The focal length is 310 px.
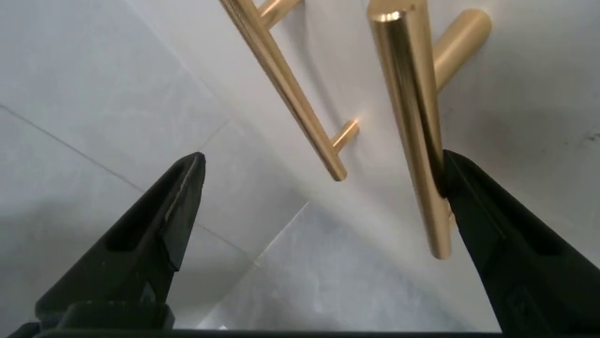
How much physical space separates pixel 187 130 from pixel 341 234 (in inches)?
18.17

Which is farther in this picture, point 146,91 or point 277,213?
point 277,213

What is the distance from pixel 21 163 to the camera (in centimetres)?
43.9

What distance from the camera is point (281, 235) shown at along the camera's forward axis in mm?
868

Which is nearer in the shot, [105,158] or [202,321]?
[105,158]

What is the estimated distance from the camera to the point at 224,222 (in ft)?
2.410

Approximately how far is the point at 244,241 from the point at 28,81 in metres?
0.550

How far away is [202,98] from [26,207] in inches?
12.77

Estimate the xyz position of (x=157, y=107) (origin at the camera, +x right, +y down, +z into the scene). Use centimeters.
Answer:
(-24.2, -10.3, 52.7)

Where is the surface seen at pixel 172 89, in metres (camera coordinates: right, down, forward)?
(-0.217, -0.135, 0.529)

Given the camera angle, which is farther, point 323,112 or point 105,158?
point 105,158

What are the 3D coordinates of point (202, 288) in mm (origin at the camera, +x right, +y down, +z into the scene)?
(-245, 309, 777)

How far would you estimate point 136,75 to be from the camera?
0.485m

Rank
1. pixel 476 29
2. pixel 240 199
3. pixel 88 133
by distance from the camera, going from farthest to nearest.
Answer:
pixel 240 199
pixel 88 133
pixel 476 29

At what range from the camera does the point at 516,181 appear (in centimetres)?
14.0

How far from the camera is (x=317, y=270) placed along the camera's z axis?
775 millimetres

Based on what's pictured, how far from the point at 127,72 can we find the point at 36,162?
189 millimetres

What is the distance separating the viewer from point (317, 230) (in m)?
0.833

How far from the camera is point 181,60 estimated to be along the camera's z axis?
517 mm

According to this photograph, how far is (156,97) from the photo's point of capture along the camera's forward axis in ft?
1.696

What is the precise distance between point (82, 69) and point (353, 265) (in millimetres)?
660

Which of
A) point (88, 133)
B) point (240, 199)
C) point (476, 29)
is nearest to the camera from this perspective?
point (476, 29)

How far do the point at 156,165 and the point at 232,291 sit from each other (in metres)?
0.441
